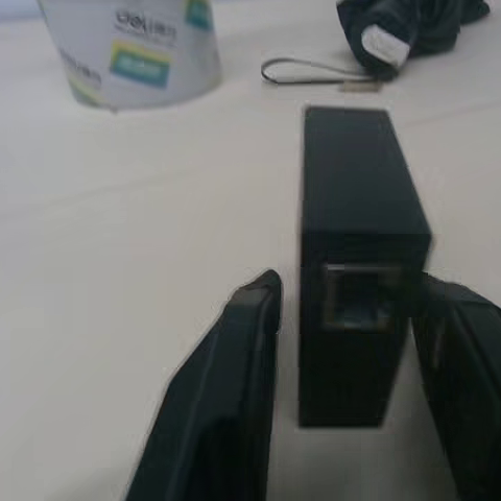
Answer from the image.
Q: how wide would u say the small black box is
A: 0.022 meters
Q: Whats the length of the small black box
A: 0.079 meters
